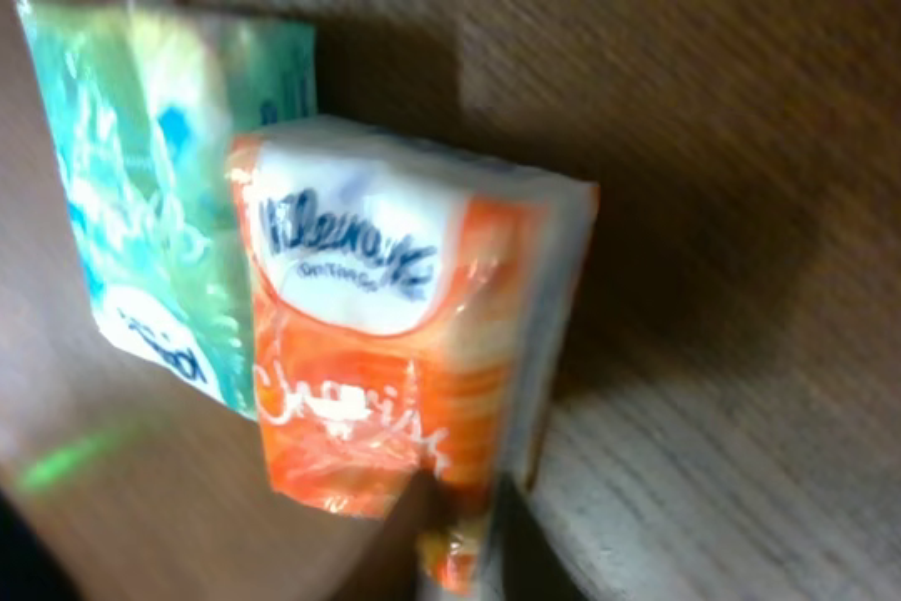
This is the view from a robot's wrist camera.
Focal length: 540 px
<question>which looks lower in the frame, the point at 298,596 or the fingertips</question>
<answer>the point at 298,596</answer>
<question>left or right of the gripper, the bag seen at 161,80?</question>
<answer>left</answer>
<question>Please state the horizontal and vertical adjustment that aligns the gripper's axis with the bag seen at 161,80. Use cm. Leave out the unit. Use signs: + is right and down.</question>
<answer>-4.9, -6.7</answer>
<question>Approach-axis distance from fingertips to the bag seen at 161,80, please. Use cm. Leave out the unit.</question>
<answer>2.3</answer>
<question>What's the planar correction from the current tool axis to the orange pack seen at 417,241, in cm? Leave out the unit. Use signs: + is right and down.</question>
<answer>-0.5, -4.8</answer>
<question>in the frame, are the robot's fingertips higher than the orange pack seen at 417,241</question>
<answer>no</answer>
